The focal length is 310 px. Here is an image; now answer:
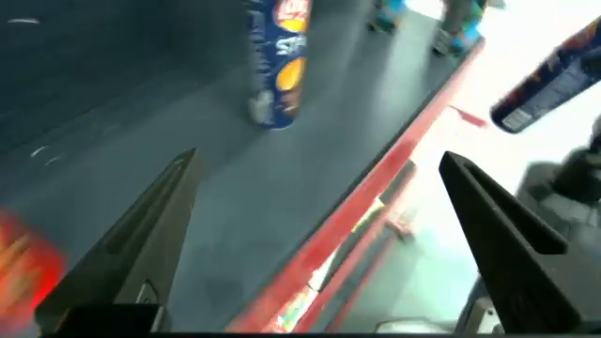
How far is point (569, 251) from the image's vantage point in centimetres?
8.0

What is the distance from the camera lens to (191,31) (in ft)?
1.42

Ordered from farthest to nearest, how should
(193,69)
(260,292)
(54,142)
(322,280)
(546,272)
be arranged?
(322,280) > (193,69) > (54,142) > (260,292) > (546,272)

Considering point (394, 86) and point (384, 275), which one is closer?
point (394, 86)

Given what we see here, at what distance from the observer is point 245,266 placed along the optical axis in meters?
0.31

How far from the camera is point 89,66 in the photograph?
13.82 inches

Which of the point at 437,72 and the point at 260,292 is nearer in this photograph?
the point at 260,292

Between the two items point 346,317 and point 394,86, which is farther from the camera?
point 346,317

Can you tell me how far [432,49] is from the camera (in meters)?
0.59

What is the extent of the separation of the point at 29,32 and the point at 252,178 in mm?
264

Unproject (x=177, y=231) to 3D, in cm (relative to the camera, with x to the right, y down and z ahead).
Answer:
(-4.1, 1.8, 10.3)

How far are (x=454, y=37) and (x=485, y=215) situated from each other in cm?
55.7

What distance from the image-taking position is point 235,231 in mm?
337

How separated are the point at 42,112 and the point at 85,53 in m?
0.08

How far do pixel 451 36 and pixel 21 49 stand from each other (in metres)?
0.61

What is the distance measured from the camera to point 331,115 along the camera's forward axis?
0.46 m

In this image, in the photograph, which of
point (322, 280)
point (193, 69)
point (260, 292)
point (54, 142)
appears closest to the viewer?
point (260, 292)

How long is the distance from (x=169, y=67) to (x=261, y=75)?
153mm

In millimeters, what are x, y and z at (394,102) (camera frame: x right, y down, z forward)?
(150, -116, 479)

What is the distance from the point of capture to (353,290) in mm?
1198

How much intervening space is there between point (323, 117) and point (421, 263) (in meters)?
1.07

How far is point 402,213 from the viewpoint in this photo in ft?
4.59

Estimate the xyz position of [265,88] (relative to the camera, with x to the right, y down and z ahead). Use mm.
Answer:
(-43, -112, 389)
